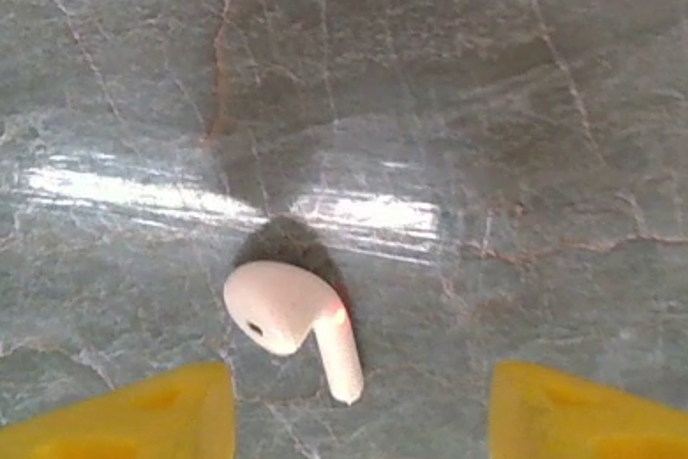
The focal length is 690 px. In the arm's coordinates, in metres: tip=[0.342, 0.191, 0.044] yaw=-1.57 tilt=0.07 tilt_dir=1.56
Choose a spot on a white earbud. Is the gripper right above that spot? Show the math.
White earbud: at (277, 302)
Where the gripper would land: (371, 276)
Offset right in the picture ≈ -0.014 m
Offset up in the picture ≈ 0.000 m
Picture right, in the arm's axes = (cos(yaw), sin(yaw)) = (cos(-1.57), sin(-1.57)) = (0.001, -1.000)
Picture up, in the arm's axes = (-sin(yaw), cos(yaw)) = (1.000, 0.001)
Move = offset right × picture right + offset up × picture up = -0.014 × (0.001, -1.000) + 0.000 × (1.000, 0.001) = (0.000, 0.014) m
Goal = tip + move = (0.342, 0.191) + (0.000, 0.014) = (0.342, 0.205) m
Distance to move = √(0.000² + 0.014²) = 0.014 m
Lined up (within 0.02 m)? 0.014 < 0.02, so yes
